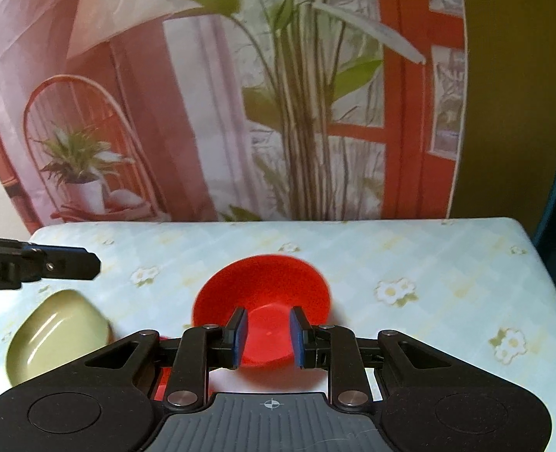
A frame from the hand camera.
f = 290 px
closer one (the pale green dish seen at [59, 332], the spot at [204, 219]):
The pale green dish seen at [59, 332].
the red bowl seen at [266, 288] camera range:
280 mm.
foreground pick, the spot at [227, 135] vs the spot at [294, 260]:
The spot at [294, 260].
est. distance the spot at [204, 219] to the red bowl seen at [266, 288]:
290 mm.
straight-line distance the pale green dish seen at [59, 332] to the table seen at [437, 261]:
469 mm.
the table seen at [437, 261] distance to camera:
301 mm.
